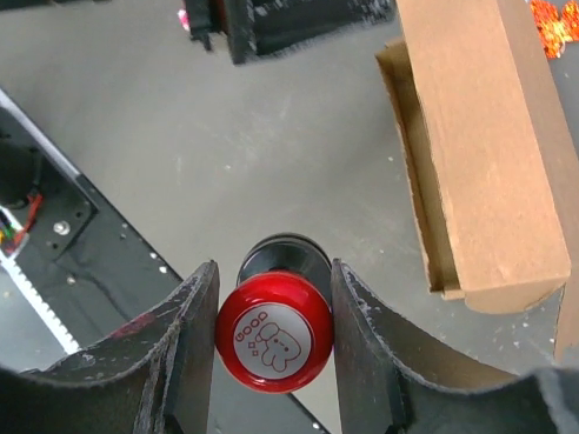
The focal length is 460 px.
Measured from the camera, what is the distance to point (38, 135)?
0.489 metres

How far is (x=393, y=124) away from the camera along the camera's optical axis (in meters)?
0.367

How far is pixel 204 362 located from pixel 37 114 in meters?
0.490

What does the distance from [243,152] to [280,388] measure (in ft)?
0.981

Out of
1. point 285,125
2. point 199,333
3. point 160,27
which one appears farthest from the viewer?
point 160,27

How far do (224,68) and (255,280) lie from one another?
1.102ft

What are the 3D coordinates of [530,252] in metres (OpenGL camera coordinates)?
(0.101, -0.015, -0.193)

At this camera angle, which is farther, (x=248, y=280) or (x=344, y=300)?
(x=248, y=280)

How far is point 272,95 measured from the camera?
16.00 inches

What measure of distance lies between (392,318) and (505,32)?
0.582ft

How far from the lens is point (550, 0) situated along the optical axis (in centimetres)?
34.1

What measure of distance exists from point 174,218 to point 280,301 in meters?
0.310

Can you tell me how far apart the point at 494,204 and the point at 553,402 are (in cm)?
18.1

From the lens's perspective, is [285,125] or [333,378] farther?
[285,125]

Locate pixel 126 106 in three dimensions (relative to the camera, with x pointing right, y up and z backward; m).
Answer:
(-0.163, 0.111, -0.459)

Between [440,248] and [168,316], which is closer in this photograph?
[168,316]

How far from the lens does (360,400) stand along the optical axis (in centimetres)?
9.0

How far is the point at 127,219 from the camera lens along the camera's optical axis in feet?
1.440

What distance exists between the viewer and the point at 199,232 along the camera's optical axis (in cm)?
41.1

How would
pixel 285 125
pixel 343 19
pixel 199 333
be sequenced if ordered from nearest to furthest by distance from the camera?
pixel 199 333 → pixel 343 19 → pixel 285 125

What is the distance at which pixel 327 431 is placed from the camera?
0.350 meters

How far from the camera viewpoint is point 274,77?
408 mm

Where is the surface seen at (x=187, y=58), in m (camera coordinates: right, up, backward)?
(-0.098, 0.154, -0.443)
